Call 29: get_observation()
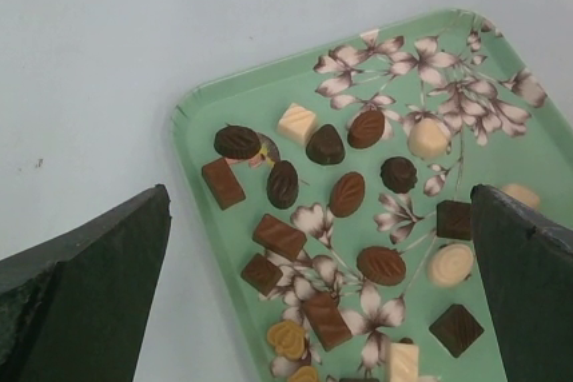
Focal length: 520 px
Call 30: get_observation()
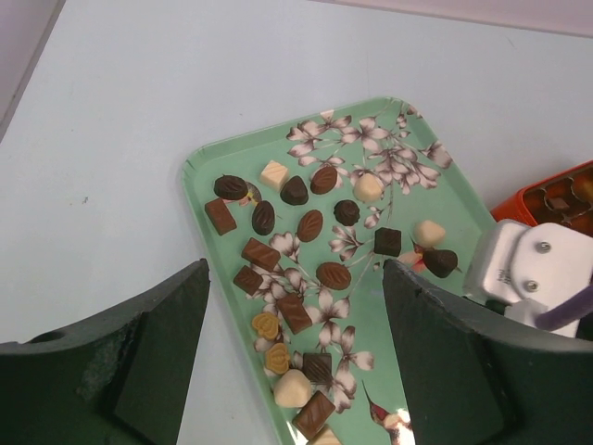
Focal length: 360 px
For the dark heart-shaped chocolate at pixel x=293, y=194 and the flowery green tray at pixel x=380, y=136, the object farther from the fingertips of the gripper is the flowery green tray.
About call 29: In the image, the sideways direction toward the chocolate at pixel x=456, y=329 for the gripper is right.
